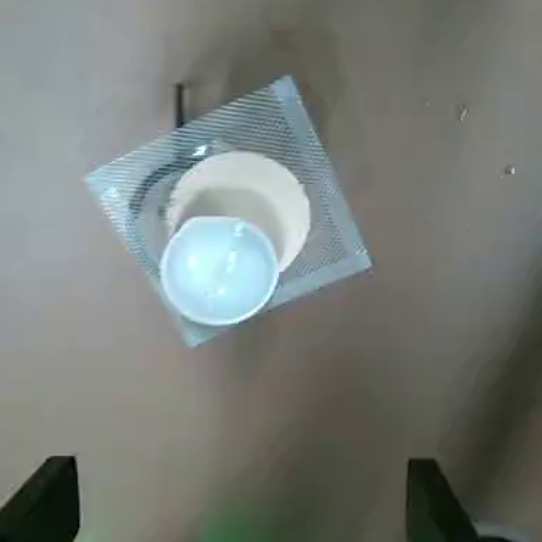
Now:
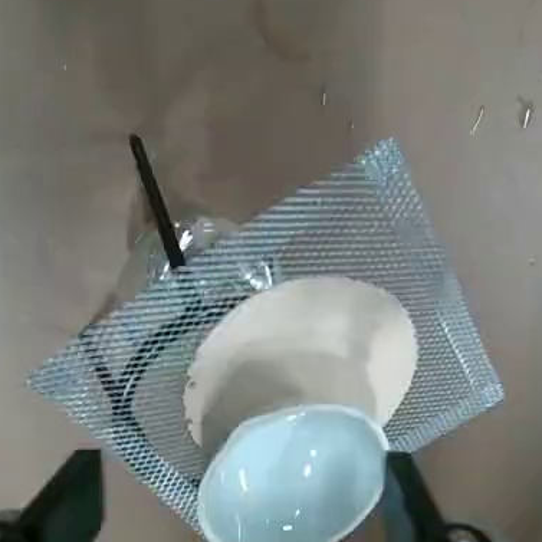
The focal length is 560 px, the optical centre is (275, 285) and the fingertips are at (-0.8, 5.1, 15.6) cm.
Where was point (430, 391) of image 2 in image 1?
[319, 248]
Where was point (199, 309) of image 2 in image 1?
[182, 159]
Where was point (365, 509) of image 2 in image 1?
[260, 302]
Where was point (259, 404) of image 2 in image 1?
[203, 214]
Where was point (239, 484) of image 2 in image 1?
[186, 261]
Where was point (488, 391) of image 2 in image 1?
[358, 257]
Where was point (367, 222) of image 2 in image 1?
[278, 124]
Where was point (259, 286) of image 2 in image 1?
[215, 151]
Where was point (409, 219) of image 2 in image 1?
[302, 130]
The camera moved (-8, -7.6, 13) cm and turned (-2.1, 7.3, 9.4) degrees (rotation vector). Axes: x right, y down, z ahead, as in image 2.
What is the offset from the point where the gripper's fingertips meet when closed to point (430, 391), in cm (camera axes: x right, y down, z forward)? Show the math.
Match in image 1: (319, 248)
Lens distortion: small
Without the rotation = (319, 248) rotated by (2.1, -7.3, -9.4) degrees = (240, 227)
Disparity in x = 240 - 430 = -190 px
Pixels from centre = 240 - 275 = -35 px
Depth = (focal length * move right - pixels from centre * move ahead) / disparity = (560 * (-8) - (-35) * 13) / (-190) = (-4480 - (-455)) / (-190) = -4025 / (-190) = 21.2 cm
Right of the camera = (x - centre x) * depth / focal length = (430 - 275) * 21.2 / 560 = 5.9 cm
Down from the camera = (y - centre y) * depth / focal length = (391 - 285) * 21.2 / 560 = 4.0 cm
Offset = (right, down, depth) - fingertips = (5.9, 4.0, 21.2) - (-0.8, 5.1, 15.6) = (6.7, -1.1, 5.6) cm
Between the fingers? no
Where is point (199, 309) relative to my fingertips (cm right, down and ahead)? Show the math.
Match in image 1: (182, 159)
Lens distortion: small
Without the rotation = (182, 159) rotated by (2.1, -7.3, -9.4) degrees = (84, 156)
Disparity in y = 156 - 309 = -153 px
Pixels from centre = 156 - 285 = -129 px
Depth = (focal length * move down - pixels from centre * move ahead) / disparity = (560 * (-7.6) - (-129) * 13) / (-153) = (-4256 - (-1677)) / (-153) = -2579 / (-153) = 16.9 cm
Right of the camera = (x - centre x) * depth / focal length = (199 - 275) * 16.9 / 560 = -2.3 cm
Down from the camera = (y - centre y) * depth / focal length = (309 - 285) * 16.9 / 560 = 0.7 cm
Offset = (right, down, depth) - fingertips = (-2.3, 0.7, 16.9) - (-0.8, 5.1, 15.6) = (-1.5, -4.4, 1.3) cm
Between the fingers? no
